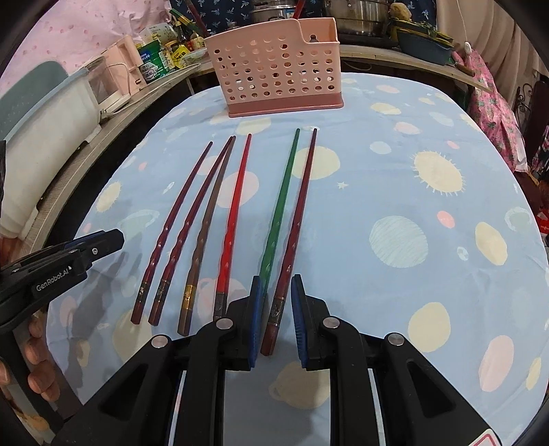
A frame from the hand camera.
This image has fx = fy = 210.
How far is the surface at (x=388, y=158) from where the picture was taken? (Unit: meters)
The depth is 0.192 m.
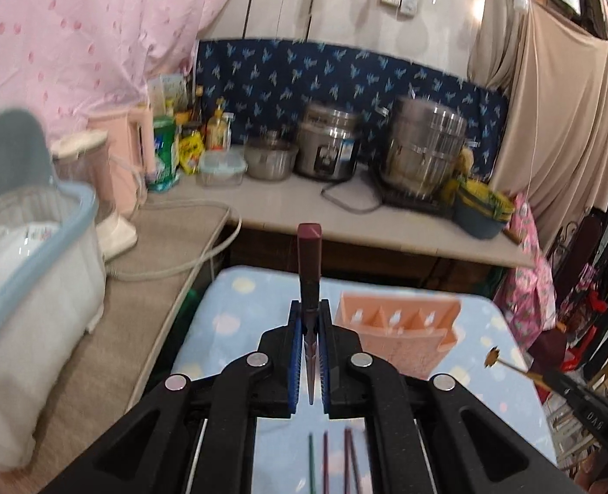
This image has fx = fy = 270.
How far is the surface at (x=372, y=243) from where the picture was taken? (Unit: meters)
The depth is 0.676 m.
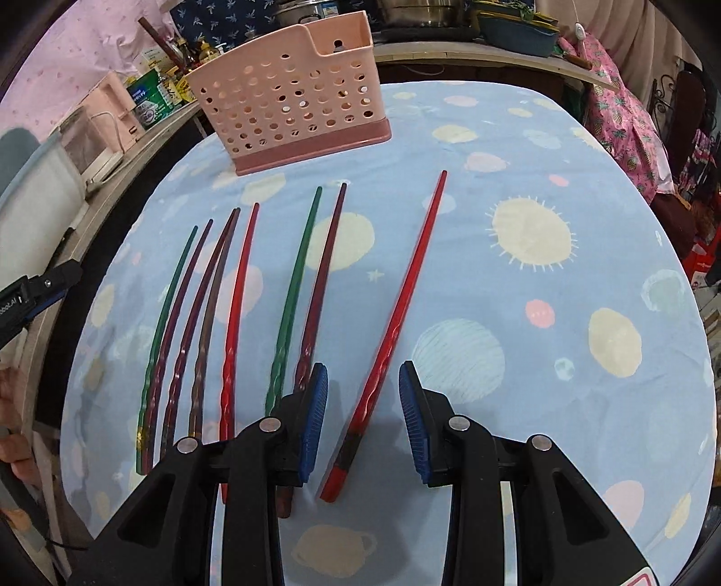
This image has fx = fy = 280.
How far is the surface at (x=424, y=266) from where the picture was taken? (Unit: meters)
The depth is 0.168 m.
